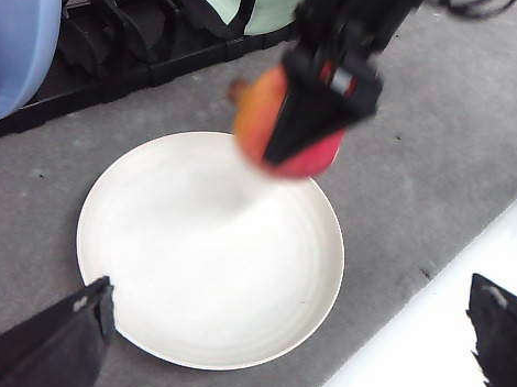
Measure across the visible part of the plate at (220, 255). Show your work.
Physical size ≈ 20.1 cm
Opposite edges: (91, 189), (323, 318)
Apparent size = √((323 − 91)² + (318 − 189)²) = 265 px
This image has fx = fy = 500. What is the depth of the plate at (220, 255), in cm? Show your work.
Distance = focal length × physical size / apparent size = 500 × 20.1 / 265 = 37.9 cm
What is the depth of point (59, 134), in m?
0.43
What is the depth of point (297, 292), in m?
0.40
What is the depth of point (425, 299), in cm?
43.4
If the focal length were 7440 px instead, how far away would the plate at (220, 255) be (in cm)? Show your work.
Distance = focal length × physical size / apparent size = 7440 × 20.1 / 265 = 564.3 cm
